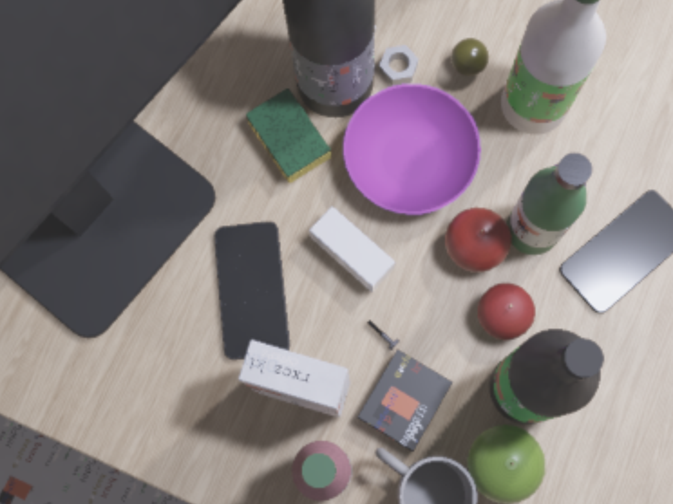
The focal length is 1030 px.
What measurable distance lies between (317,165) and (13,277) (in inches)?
13.90

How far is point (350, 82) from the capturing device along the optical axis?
3.481 feet

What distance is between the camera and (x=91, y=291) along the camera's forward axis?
1114 mm

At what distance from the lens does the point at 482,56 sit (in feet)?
3.704

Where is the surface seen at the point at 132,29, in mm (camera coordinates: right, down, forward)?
(-176, -193, 882)

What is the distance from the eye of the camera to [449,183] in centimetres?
112.3

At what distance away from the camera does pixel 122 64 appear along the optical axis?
0.908 metres

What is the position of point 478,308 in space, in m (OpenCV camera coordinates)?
(0.149, 0.058, 1.077)

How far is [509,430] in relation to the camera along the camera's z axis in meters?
1.026

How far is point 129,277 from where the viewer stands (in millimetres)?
1116

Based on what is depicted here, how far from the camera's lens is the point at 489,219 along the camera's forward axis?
1.068 metres

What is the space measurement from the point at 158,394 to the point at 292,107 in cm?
34.3

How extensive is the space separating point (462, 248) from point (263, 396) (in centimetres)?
26.2

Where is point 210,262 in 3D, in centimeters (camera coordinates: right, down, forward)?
(-13.8, 1.2, 112.8)

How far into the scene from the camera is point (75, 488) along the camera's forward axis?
1929 mm
